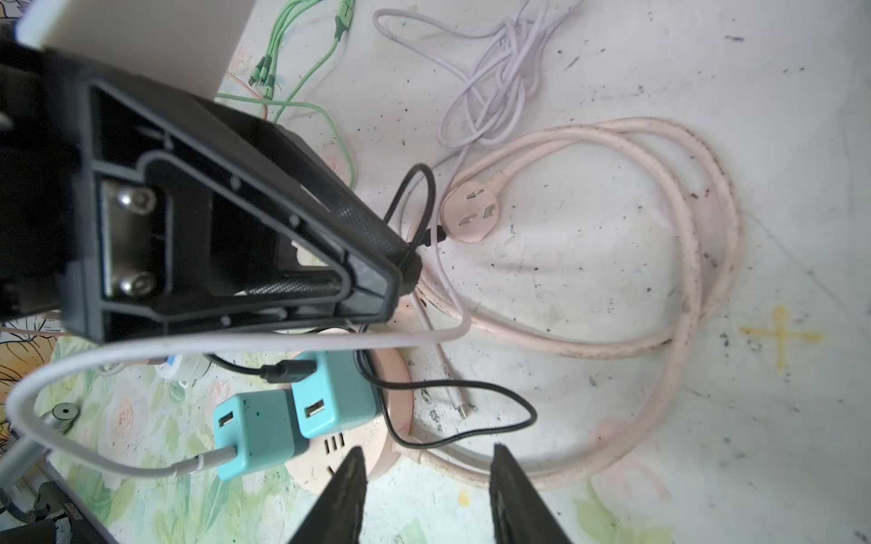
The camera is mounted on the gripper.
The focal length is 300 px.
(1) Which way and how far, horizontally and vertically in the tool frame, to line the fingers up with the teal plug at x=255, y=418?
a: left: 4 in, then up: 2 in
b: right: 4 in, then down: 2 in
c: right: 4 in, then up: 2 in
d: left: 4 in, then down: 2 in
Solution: d
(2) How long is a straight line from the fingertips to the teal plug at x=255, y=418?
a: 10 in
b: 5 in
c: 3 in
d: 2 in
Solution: b
